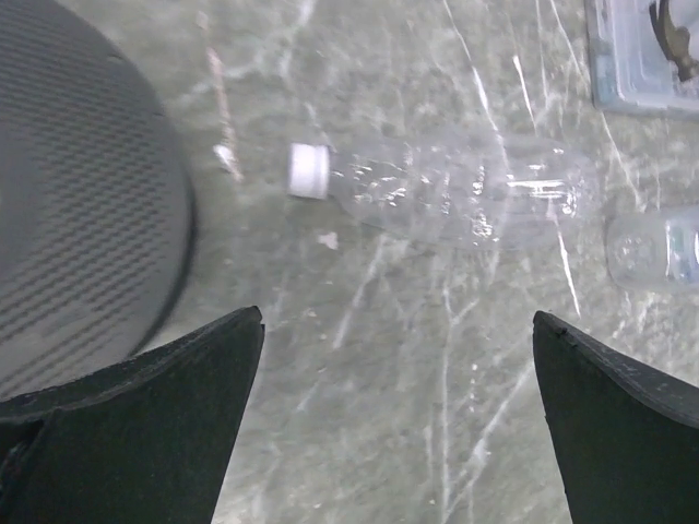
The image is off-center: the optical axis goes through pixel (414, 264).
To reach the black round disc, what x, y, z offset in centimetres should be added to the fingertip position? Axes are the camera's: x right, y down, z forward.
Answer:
(-14.0, -1.2, 4.7)
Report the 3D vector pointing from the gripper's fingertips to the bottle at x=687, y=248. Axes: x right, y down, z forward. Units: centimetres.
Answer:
(21.1, -3.0, 20.3)
